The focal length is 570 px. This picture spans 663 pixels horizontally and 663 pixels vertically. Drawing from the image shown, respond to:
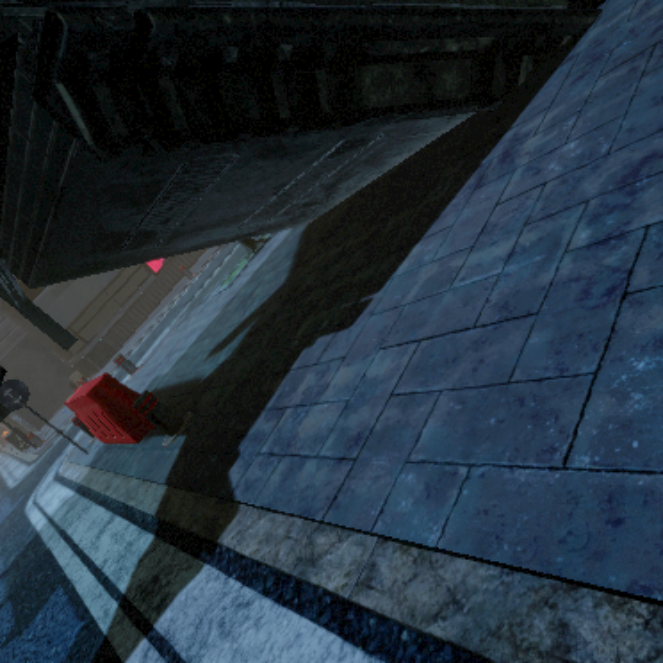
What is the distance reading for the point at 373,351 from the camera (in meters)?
3.86

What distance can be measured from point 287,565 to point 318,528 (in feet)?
0.76

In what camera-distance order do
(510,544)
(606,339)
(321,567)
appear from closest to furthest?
(510,544) → (606,339) → (321,567)

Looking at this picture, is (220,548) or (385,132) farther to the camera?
(385,132)

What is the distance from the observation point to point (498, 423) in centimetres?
245

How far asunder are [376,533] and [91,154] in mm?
3017

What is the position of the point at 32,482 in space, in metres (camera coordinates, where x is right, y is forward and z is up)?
(-7.05, 13.20, -3.50)

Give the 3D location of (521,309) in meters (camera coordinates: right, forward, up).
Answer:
(0.93, 2.90, 0.12)

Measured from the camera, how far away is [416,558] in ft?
7.59

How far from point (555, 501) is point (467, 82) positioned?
14.1 feet

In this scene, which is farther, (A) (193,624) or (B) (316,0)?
(B) (316,0)

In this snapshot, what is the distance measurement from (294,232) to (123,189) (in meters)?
5.21

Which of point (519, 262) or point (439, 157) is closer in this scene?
point (519, 262)

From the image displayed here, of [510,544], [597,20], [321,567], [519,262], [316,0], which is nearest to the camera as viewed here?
[510,544]

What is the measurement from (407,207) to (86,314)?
18.8m

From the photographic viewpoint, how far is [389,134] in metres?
5.85

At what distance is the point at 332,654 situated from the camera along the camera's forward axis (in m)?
2.36

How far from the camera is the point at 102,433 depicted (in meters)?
8.64

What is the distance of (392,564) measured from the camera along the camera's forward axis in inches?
93.9

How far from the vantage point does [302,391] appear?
433 cm

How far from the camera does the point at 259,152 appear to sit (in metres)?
4.93

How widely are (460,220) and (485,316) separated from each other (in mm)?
1454

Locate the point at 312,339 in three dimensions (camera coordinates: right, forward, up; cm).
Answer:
(-18, 498, -5)
